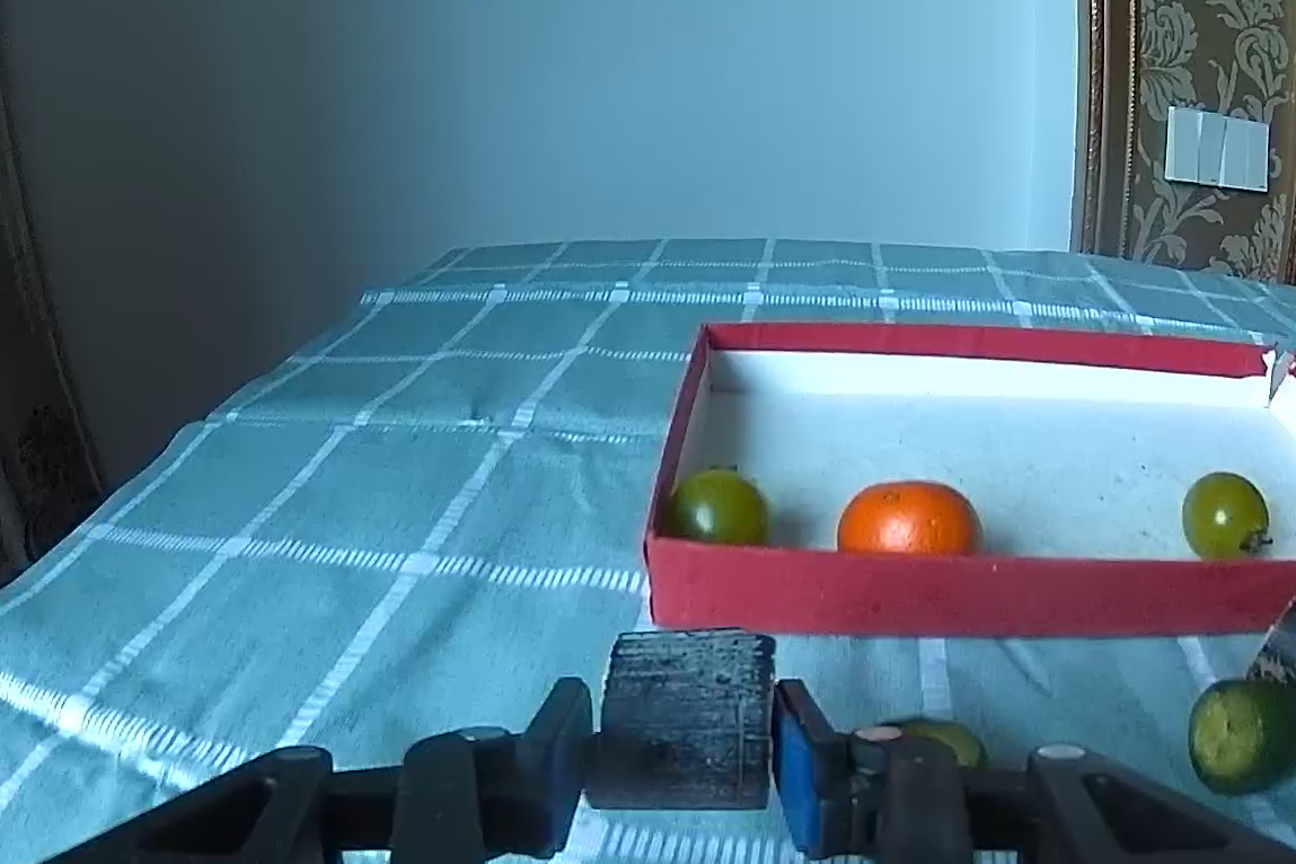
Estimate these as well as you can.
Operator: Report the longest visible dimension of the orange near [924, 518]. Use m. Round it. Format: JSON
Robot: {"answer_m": 0.04}
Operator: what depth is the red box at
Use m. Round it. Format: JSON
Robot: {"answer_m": 0.35}
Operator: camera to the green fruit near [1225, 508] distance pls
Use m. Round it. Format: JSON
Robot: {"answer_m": 0.26}
